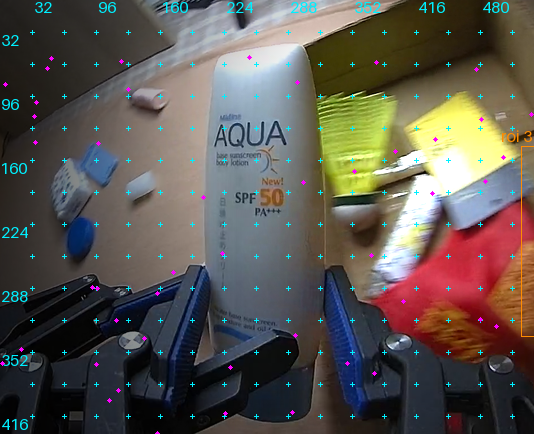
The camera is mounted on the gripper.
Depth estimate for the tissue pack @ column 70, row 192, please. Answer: 38.2 cm.
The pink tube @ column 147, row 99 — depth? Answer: 36.6 cm.
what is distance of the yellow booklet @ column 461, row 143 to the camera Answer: 18.4 cm.
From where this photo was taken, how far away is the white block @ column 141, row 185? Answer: 34.2 cm.
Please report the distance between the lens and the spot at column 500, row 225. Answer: 14.3 cm.
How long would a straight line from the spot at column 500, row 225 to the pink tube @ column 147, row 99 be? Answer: 36.3 cm.
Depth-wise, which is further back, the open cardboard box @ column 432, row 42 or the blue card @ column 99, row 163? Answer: The blue card.
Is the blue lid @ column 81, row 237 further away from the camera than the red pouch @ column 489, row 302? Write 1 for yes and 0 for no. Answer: 1
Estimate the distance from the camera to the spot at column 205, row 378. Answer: 8.8 cm.
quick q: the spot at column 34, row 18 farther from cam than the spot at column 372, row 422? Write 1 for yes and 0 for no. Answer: 1
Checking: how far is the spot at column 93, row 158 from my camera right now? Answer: 41.6 cm.
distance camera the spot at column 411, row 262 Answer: 19.1 cm.
